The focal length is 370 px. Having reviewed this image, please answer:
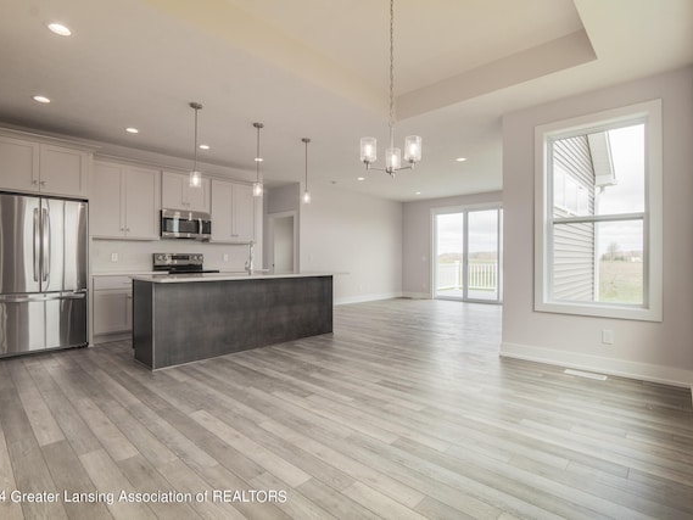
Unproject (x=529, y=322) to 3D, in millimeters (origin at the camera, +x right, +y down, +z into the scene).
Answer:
(1958, 664, 3831)

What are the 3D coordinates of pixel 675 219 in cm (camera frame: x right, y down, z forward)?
(283, -35, 303)

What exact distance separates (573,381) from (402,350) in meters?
1.78

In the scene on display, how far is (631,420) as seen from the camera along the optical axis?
2.39 m

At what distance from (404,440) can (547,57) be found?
3.33 metres

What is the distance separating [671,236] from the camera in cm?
305

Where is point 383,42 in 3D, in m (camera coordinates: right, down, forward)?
(0.33, -1.92, 3.20)

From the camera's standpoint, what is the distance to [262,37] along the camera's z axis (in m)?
3.02

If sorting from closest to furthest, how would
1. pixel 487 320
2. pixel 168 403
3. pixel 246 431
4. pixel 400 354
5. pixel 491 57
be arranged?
pixel 246 431 → pixel 168 403 → pixel 491 57 → pixel 400 354 → pixel 487 320

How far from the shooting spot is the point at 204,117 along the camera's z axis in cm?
425

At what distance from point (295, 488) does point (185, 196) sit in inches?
202

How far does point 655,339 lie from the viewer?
3.11m

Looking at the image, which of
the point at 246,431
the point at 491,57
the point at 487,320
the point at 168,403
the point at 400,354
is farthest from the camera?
the point at 487,320

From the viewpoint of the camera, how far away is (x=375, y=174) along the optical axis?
23.1ft

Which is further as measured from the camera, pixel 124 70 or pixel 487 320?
pixel 487 320

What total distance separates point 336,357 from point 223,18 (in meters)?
3.26

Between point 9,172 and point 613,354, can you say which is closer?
point 613,354

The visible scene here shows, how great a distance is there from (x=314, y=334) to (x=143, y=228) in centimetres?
294

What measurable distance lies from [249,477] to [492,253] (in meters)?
8.03

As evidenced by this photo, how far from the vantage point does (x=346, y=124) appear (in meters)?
4.43

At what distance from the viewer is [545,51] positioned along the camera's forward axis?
3.15m

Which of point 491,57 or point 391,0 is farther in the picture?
point 491,57

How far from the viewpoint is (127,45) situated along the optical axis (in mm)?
2835
